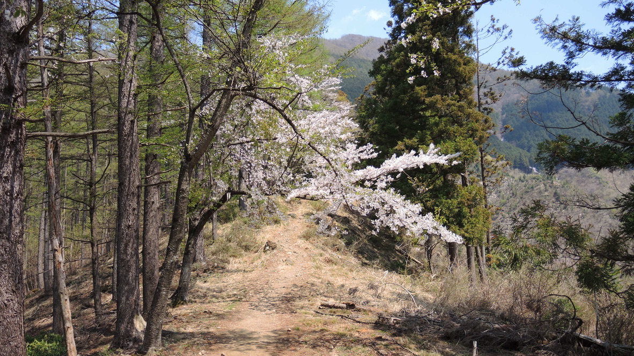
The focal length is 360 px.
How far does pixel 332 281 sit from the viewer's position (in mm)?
10797

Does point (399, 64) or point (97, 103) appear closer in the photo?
point (97, 103)

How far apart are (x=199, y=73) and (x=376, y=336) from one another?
572 cm

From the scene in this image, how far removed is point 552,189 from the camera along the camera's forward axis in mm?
58000

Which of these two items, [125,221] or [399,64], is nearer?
[125,221]

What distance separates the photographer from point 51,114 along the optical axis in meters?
9.31

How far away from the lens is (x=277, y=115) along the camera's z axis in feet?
23.2

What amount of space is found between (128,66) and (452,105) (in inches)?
422

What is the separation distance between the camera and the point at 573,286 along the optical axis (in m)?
7.60

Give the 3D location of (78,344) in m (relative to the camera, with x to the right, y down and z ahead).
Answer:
(-5.14, 3.59, 7.77)

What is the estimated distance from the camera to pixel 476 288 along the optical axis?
753 centimetres

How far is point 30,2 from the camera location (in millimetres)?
4926

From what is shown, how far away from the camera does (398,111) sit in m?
15.0

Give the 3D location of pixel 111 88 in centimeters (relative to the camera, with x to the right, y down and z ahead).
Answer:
(-651, -285, 1144)

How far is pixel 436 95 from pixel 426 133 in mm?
1423

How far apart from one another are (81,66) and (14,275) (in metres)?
9.52

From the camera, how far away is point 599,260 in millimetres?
6117

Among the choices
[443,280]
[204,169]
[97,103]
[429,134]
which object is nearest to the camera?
[204,169]

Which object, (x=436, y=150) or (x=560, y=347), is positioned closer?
(x=560, y=347)

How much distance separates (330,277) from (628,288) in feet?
23.6

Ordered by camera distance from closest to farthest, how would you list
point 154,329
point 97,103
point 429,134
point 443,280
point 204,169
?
point 154,329
point 204,169
point 443,280
point 97,103
point 429,134

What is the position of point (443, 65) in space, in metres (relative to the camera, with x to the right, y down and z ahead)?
(4.72, -4.21, 13.44)

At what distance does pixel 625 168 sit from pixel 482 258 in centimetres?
799
